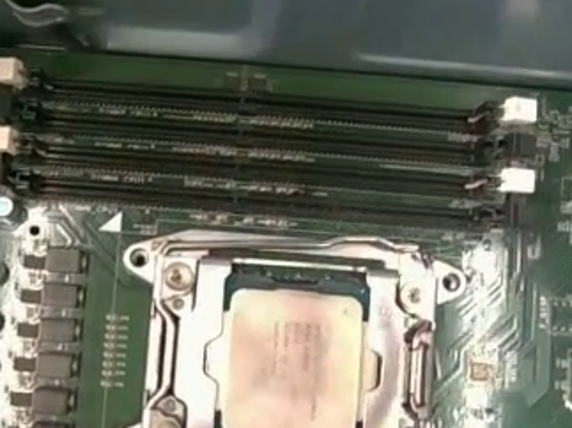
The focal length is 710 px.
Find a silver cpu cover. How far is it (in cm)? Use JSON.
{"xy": [291, 361], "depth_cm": 20.1}
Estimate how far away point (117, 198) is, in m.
0.210
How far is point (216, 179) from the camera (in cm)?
21.3
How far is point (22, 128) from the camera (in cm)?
20.5
